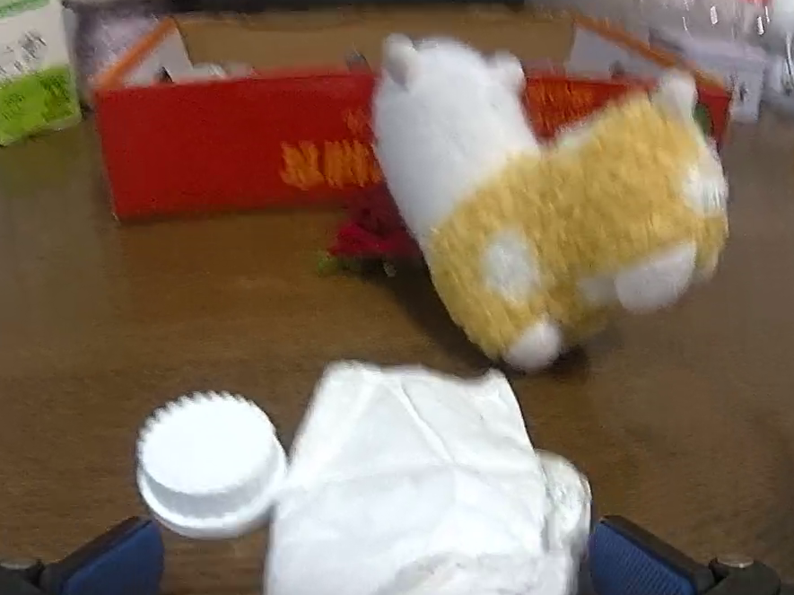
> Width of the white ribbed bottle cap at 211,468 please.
Looks like 1.6 inches.
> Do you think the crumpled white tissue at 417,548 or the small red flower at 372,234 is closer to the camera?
I'd say the crumpled white tissue.
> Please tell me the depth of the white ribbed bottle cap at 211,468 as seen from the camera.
Around 6.5 inches.
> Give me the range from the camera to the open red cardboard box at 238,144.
About 11.7 inches from the camera.
